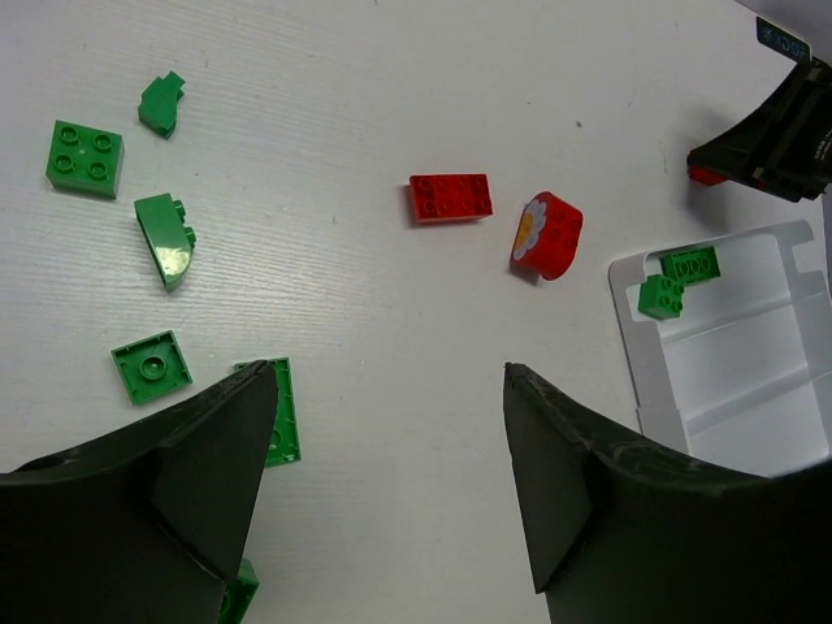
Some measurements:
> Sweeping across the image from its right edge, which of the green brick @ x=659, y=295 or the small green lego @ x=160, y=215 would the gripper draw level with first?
the green brick
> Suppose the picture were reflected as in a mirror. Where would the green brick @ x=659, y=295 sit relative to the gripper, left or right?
left
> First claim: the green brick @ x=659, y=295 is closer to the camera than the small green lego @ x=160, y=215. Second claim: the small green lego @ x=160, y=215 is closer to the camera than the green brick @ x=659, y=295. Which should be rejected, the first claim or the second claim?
the first claim
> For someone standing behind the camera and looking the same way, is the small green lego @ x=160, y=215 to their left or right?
left
